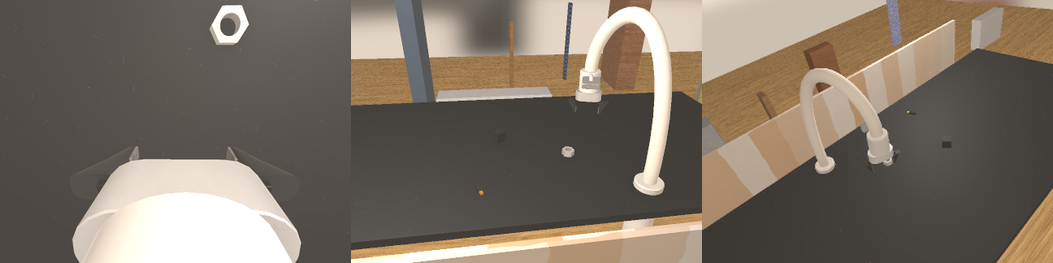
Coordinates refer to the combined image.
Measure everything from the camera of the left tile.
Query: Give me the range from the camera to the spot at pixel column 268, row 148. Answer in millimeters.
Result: 269 mm
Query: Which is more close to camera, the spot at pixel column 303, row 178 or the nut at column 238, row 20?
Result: The nut at column 238, row 20
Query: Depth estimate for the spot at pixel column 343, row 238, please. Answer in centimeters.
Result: 33.3 cm
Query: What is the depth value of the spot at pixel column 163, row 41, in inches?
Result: 8.7 in
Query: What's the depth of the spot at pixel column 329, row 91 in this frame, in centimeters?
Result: 23.1 cm
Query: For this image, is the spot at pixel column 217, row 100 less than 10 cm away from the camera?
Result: No
